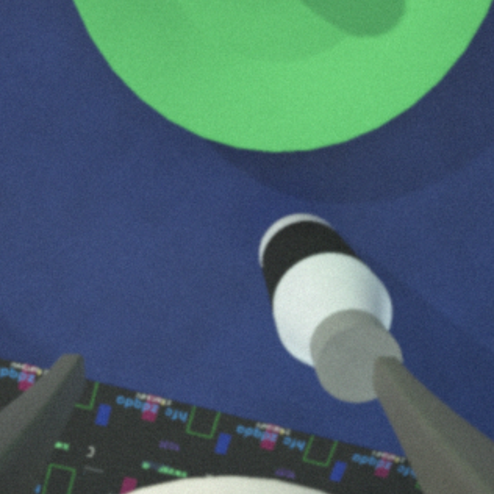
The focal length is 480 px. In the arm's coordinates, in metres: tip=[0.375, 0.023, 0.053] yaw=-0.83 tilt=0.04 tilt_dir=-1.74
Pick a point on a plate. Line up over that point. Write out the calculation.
Plate: at (283, 14)
Where the gripper would land: (223, 242)
Offset right in the picture ≈ 0.032 m
Offset up in the picture ≈ 0.125 m
Picture right, in the arm's axes = (cos(yaw), sin(yaw)) = (cos(-0.83), sin(-0.83)) = (0.675, -0.738)
Picture up, in the arm's axes = (-sin(yaw), cos(yaw)) = (0.738, 0.675)
Move = offset right · picture right + offset up · picture up = 0.032 · (0.675, -0.738) + 0.125 · (0.738, 0.675) = (0.114, 0.061) m
Target = tip + move = (0.375, 0.023) + (0.114, 0.061) = (0.489, 0.084) m
Distance to move = √(0.114² + 0.061²) = 0.129 m
Lined up to begin with (within 0.02 m)? 0.129 ≥ 0.02, so no
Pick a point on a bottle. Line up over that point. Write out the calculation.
Bottle: at (327, 305)
Where the gripper would land: (223, 242)
Offset right in the picture ≈ 0.039 m
Offset up in the picture ≈ 0.007 m, ignoring height (the point only appears below the landing spot because of the viewpoint)
Picture right, in the arm's axes = (cos(yaw), sin(yaw)) = (cos(-0.83), sin(-0.83)) = (0.675, -0.738)
Picture up, in the arm's axes = (-sin(yaw), cos(yaw)) = (0.738, 0.675)
Move = offset right · picture right + offset up · picture up = 0.039 · (0.675, -0.738) + 0.007 · (0.738, 0.675) = (0.031, -0.024) m
Target = tip + move = (0.375, 0.023) + (0.031, -0.024) = (0.406, -0.001) m
Distance to move = √(0.031² + (-0.024)²) = 0.039 m
Lined up to begin with (within 0.02 m)? 0.039 ≥ 0.02, so no
